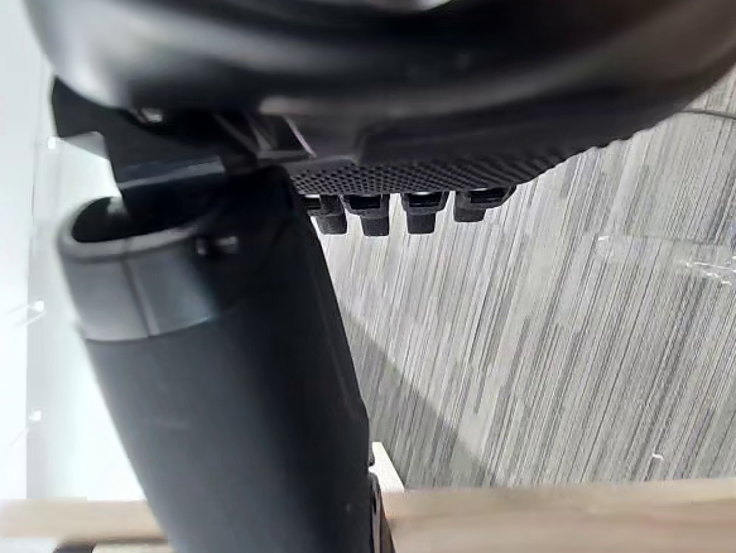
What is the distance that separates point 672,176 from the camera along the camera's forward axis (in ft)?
2.537

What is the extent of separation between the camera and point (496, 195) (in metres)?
0.107

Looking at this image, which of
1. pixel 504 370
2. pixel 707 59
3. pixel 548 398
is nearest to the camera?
pixel 707 59

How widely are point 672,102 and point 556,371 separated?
3.466ft

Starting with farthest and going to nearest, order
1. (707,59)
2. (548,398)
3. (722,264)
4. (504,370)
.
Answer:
1. (504,370)
2. (548,398)
3. (722,264)
4. (707,59)

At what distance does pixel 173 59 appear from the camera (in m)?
0.046

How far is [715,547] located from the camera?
12.2cm

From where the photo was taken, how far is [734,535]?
12.6 cm

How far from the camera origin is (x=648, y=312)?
0.782 meters

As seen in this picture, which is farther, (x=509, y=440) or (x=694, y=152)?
(x=509, y=440)

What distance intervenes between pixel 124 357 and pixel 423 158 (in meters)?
0.055

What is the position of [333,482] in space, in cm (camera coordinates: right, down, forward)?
(-0.6, 3.7, 6.7)

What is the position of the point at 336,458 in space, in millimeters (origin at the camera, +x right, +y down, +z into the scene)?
(-5, 32, 67)

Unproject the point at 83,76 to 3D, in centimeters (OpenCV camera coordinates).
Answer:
(-3.5, -2.5, 4.8)

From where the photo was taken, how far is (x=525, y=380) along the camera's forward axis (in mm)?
1068

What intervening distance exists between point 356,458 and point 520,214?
1255 millimetres

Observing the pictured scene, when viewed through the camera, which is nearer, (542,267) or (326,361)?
(326,361)

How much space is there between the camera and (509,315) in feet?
3.862

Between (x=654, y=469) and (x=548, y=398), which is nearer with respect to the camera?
(x=654, y=469)

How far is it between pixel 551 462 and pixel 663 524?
3.219 ft

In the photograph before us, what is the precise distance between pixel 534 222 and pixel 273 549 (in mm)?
1207

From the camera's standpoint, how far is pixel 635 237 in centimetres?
82.8

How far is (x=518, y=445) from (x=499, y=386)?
17.5cm
